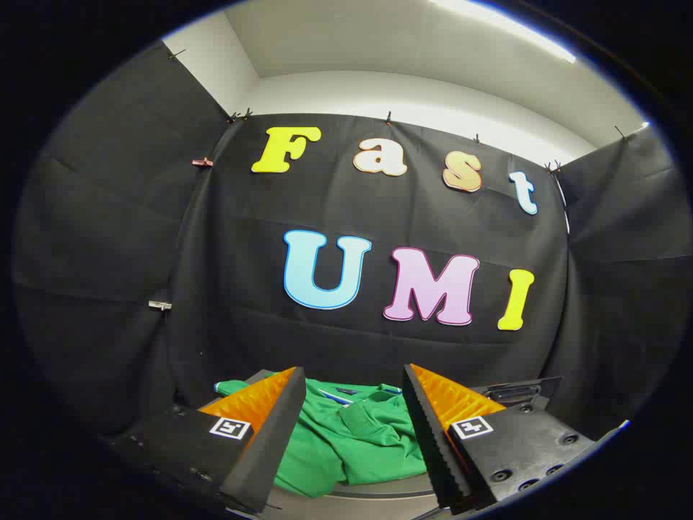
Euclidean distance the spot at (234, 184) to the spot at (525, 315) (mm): 1552
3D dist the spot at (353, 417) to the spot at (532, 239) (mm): 1144
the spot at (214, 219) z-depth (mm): 965
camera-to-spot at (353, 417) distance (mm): 211
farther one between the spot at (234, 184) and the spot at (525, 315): spot at (234, 184)
